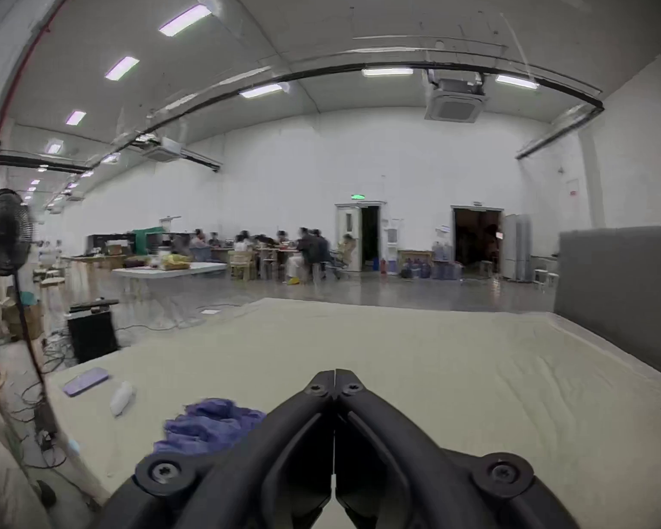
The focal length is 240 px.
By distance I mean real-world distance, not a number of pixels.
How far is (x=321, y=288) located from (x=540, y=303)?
13.893 feet

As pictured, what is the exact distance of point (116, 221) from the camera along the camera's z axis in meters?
9.204

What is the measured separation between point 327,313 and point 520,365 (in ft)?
3.198

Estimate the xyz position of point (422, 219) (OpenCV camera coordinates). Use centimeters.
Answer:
(268.3, -131.9, 674.7)

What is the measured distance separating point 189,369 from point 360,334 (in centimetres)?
68.3

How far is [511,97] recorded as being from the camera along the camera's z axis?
15.364 feet

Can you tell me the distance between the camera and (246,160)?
8.000 metres

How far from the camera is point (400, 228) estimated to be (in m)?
6.924

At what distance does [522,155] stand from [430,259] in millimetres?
4547

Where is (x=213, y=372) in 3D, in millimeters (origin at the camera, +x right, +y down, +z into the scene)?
(-358, 329, 646)

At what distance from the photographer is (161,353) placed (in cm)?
71.0

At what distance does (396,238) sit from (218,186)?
263.24 inches

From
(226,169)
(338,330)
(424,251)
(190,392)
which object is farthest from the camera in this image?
(226,169)

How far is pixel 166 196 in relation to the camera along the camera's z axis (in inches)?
346.75

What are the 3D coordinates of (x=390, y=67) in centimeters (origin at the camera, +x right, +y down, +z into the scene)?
(95.7, -314.0, 299.9)

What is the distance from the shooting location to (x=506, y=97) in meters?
4.788

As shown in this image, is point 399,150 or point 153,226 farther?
point 153,226

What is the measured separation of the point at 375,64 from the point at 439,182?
4.413 metres

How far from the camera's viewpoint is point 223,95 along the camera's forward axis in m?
3.654

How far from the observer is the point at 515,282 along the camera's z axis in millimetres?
5327

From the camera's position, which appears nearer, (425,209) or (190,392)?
(190,392)

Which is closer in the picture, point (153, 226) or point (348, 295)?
point (348, 295)

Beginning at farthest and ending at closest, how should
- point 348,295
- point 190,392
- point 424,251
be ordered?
point 424,251
point 348,295
point 190,392
